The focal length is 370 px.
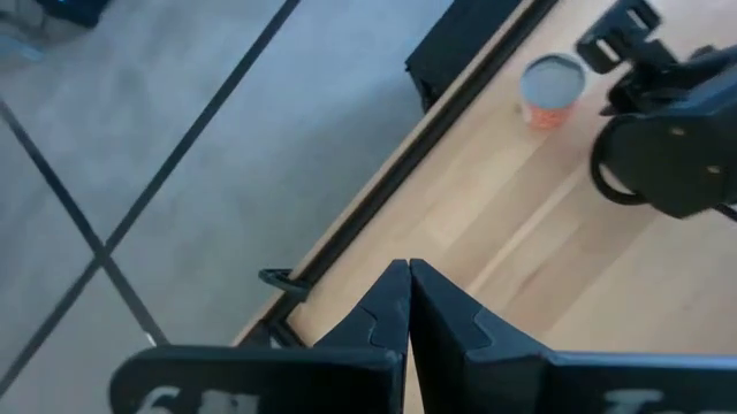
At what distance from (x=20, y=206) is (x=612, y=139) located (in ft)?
9.418

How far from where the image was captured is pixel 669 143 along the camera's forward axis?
0.655ft

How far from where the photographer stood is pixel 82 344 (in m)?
1.768

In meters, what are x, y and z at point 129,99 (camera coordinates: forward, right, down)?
(1.959, -1.285, -0.591)

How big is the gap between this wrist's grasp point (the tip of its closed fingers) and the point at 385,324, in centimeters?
4.4

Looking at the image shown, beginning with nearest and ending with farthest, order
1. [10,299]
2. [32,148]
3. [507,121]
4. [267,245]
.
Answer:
[507,121] → [267,245] → [10,299] → [32,148]

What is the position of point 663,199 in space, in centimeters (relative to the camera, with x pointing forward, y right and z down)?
(22.1, 17.5, -0.7)

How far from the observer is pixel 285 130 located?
1590 millimetres

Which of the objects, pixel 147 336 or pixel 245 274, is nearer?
pixel 245 274

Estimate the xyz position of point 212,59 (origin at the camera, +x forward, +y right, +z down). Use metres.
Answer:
(1.808, -0.778, -0.741)

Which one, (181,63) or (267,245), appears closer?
(267,245)

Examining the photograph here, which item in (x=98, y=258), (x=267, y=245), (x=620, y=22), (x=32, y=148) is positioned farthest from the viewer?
(x=32, y=148)

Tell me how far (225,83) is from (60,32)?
1.422 metres

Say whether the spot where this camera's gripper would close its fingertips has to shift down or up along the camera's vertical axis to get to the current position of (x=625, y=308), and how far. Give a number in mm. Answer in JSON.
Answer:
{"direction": "down", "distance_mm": 84}

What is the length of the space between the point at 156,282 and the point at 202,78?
99.1 cm

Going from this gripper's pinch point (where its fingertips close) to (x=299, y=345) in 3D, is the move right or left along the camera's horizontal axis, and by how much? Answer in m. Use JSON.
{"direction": "left", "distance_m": 0.104}

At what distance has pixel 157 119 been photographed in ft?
6.114

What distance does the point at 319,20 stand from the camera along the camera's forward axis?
163.8 cm

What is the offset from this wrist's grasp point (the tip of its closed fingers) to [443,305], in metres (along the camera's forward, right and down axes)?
(-0.035, 0.004, 0.000)

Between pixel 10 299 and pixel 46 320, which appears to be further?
pixel 10 299

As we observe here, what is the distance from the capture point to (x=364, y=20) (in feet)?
5.115

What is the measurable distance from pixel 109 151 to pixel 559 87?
2.213 metres

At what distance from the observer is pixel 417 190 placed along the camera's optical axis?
48.2 cm

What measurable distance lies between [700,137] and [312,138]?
1.437m

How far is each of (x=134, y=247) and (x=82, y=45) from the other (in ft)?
4.454

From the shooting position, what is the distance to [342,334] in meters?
0.063

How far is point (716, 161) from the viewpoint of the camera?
0.599 ft
